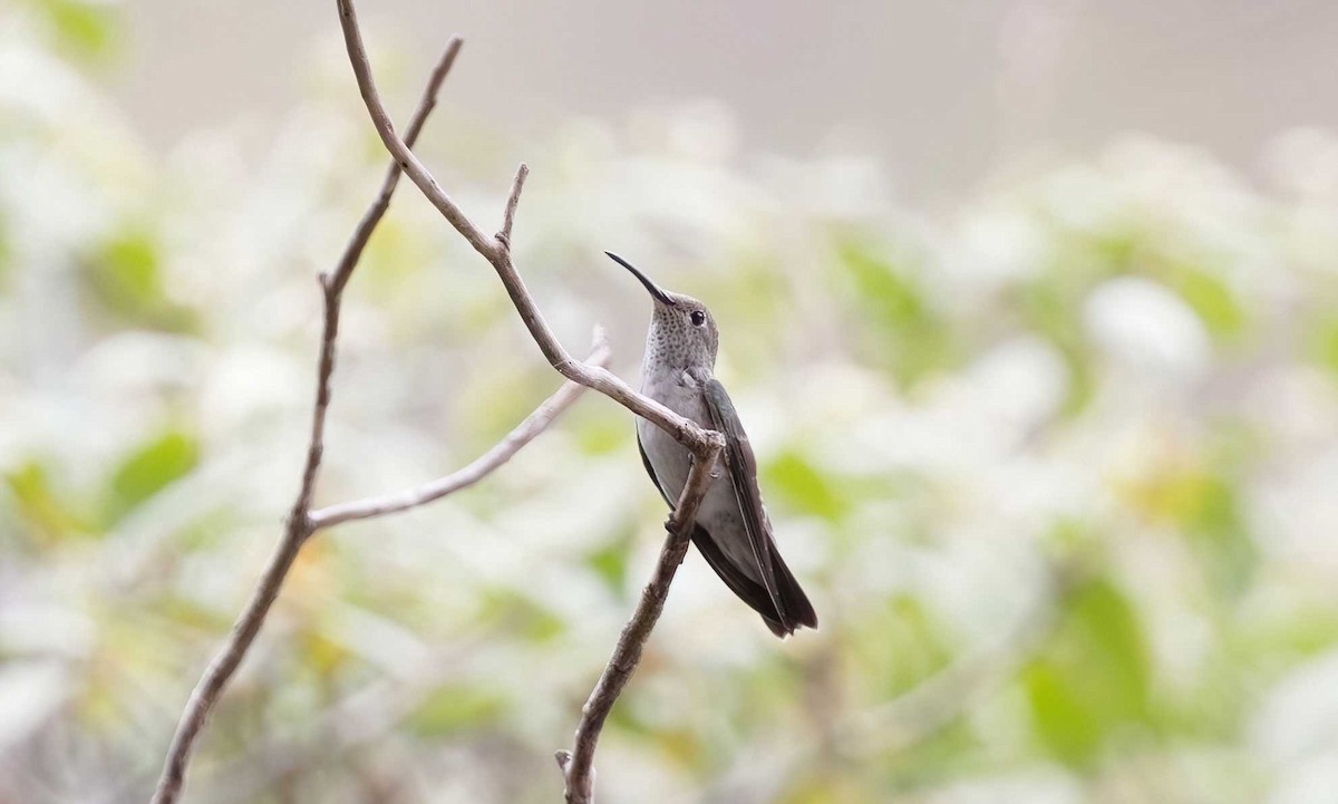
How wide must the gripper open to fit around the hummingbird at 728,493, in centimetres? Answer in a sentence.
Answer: The real width of the hummingbird at 728,493 is roughly 2.4 centimetres.
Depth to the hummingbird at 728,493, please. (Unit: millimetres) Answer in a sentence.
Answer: The camera is separated from the hummingbird at 728,493 by 450 millimetres.
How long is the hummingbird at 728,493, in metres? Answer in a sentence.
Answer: In real life, the hummingbird at 728,493 is about 0.098 metres long.
